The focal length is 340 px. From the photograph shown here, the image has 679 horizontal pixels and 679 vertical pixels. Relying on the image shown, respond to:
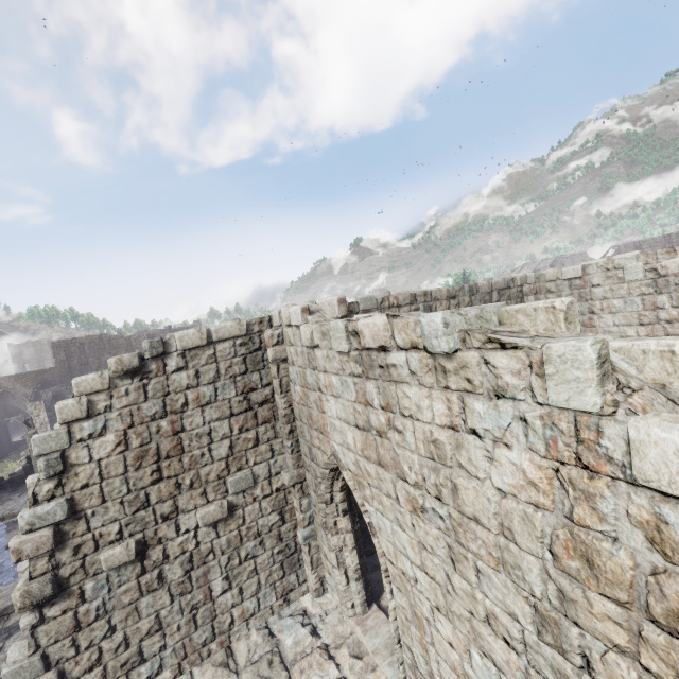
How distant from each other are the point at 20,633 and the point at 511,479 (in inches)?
523

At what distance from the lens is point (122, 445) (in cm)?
654

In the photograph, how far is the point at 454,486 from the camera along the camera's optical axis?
11.3ft

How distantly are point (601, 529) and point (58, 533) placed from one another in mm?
8130

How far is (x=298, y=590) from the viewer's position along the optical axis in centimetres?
827

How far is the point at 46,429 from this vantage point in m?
33.8

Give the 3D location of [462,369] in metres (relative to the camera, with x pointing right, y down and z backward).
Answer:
(1.13, 0.28, -3.14)

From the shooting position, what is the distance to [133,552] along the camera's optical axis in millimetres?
6566

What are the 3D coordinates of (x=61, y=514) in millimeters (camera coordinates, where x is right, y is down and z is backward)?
(-4983, 3123, -6074)

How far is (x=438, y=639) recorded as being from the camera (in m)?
4.45

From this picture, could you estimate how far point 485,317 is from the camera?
320 centimetres

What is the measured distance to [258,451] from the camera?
772cm

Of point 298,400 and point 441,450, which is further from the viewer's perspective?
point 298,400

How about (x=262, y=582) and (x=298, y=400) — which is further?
(x=262, y=582)

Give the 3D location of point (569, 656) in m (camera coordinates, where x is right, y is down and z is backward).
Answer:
(1.82, 2.51, -2.69)

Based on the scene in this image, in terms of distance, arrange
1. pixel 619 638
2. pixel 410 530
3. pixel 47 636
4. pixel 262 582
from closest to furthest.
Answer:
pixel 619 638, pixel 410 530, pixel 47 636, pixel 262 582

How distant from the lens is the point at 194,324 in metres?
63.4

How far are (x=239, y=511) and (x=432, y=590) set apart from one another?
4.79 meters

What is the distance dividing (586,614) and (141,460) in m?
7.09

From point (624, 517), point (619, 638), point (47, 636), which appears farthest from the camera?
point (47, 636)

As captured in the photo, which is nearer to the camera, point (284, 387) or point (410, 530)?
point (410, 530)

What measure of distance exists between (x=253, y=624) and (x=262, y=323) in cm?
686

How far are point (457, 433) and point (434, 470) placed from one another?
0.65 m
